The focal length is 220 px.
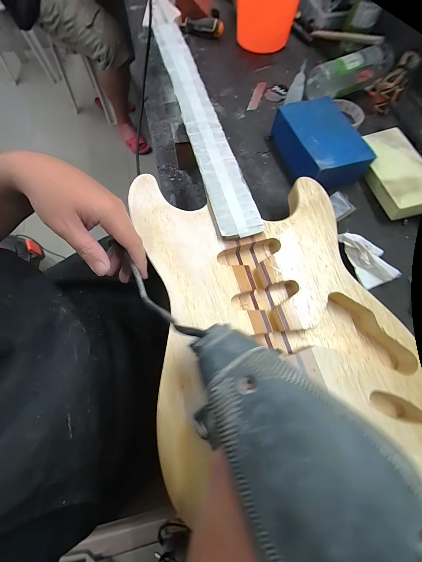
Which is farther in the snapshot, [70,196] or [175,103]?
[175,103]

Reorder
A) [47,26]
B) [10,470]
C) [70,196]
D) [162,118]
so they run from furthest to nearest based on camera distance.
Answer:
[47,26], [162,118], [70,196], [10,470]

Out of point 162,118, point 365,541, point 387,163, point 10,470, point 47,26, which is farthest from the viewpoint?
point 47,26

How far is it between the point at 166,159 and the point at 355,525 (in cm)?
49.1

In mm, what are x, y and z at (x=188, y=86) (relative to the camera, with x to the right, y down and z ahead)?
(-37, -322, 368)

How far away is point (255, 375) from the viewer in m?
0.109

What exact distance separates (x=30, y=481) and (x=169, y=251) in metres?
0.231

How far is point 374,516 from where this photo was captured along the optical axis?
0.088 metres

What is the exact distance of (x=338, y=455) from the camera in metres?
0.095

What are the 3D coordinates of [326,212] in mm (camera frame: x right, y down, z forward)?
(161, -95, 309)

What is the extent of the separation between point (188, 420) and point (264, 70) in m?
0.704

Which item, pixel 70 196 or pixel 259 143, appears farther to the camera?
pixel 259 143

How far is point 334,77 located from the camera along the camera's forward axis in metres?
0.442

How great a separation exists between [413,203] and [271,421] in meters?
0.403

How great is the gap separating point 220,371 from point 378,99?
626mm

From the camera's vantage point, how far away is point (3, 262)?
27.2 cm

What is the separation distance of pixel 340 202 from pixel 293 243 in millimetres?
150

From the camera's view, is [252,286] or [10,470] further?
[252,286]

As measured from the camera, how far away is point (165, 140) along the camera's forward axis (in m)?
0.441

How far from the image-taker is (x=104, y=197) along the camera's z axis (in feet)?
0.825

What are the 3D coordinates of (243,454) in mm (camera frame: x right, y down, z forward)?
(14, 77, 98)

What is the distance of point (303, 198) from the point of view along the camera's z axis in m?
0.317

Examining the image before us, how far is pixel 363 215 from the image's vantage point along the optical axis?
1.235 ft
